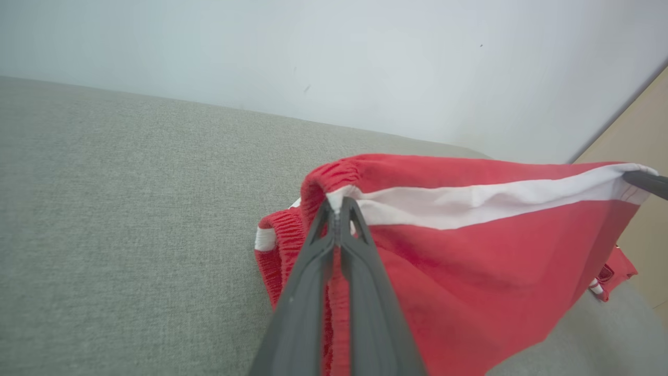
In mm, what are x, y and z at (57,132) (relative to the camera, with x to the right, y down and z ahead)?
(-239, -58, 204)

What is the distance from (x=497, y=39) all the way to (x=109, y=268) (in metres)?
0.82

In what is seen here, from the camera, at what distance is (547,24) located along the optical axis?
619mm

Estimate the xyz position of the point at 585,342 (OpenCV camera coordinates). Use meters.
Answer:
(0.269, 0.154, 0.253)

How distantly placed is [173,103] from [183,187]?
0.17 m

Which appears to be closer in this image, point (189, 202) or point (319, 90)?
point (189, 202)

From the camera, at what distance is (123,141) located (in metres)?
0.22

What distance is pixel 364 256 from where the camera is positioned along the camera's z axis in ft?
0.25

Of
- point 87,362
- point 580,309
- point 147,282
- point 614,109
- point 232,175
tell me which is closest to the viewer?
point 87,362

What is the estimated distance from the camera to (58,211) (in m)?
0.16

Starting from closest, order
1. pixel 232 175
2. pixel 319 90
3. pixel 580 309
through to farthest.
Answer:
pixel 232 175 < pixel 580 309 < pixel 319 90

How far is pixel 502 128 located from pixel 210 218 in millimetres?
952

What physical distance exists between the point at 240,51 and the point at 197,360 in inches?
19.14

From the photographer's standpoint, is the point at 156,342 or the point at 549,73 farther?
the point at 549,73

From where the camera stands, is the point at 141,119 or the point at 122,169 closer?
the point at 122,169

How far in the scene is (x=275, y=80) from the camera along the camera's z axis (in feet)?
1.65

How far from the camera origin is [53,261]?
13.6cm

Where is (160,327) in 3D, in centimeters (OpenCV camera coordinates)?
(-9.5, 7.1, 13.4)

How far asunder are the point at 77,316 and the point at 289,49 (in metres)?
0.49

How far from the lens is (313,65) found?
1.663 ft

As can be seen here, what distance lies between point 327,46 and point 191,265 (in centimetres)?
48.3

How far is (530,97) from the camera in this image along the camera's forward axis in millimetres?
778

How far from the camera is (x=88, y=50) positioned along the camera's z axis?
0.38 metres
